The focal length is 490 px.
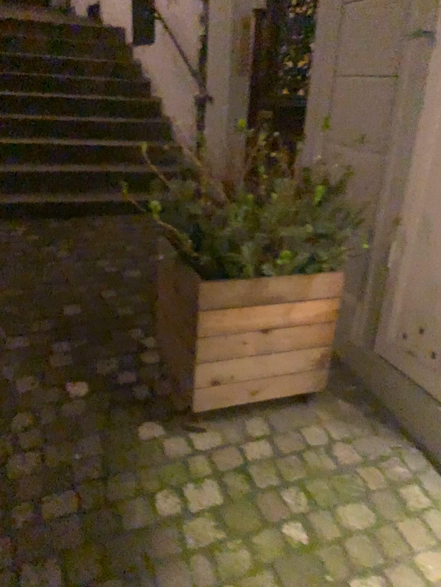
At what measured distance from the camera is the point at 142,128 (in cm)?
451

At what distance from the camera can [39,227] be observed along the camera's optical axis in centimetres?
346

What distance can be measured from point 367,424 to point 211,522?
2.28ft

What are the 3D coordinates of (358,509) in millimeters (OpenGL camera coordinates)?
(411, -658, -1461)

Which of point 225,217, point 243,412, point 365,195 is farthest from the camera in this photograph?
point 365,195

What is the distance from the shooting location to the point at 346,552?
134 centimetres

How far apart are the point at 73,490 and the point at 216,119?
2.51 meters

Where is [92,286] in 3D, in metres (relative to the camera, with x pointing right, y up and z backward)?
(-0.68, 0.00, -2.63)

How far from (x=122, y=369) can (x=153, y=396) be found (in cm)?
22

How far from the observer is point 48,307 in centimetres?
243

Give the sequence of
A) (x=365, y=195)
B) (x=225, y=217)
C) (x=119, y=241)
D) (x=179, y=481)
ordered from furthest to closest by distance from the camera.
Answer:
1. (x=119, y=241)
2. (x=365, y=195)
3. (x=225, y=217)
4. (x=179, y=481)

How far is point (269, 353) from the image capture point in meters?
1.68

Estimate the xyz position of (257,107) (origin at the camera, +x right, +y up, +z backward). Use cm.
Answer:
(23, 110, -304)

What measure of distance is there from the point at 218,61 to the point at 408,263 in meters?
2.17

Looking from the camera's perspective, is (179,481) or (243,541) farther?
(179,481)

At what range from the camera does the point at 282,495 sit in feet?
4.90

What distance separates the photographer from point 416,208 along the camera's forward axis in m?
1.67

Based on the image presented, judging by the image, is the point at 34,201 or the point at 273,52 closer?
the point at 273,52

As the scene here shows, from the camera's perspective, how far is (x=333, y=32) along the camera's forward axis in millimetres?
2039

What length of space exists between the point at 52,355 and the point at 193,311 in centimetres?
81

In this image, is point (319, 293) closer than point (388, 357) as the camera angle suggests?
Yes

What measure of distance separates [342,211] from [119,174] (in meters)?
2.67

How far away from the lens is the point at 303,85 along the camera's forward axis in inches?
103
